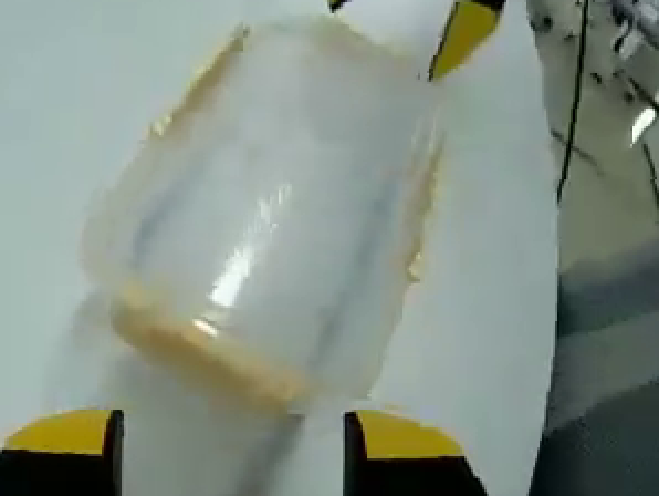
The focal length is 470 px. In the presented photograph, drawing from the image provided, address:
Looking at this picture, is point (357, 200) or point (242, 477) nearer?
point (242, 477)

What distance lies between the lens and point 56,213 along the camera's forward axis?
0.204 meters

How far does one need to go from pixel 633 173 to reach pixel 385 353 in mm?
2739

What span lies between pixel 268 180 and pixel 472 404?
6.78 inches

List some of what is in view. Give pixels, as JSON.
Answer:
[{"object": "clear plastic container", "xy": [262, 213]}]

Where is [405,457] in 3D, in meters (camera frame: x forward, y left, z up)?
(0.091, -0.017, -0.043)

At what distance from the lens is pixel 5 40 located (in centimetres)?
23.5

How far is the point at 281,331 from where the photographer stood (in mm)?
224

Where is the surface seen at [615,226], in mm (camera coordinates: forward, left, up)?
(1953, -1393, 57)

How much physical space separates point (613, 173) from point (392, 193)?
2.429 meters

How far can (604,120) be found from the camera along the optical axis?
2432 millimetres

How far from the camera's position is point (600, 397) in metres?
0.274

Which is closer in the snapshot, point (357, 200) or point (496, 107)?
point (357, 200)

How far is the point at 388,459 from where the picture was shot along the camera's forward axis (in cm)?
9.0

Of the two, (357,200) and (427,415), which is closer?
(427,415)

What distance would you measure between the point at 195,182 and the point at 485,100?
0.903ft

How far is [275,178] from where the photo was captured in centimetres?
26.3

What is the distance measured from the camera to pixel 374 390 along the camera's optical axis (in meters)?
0.230
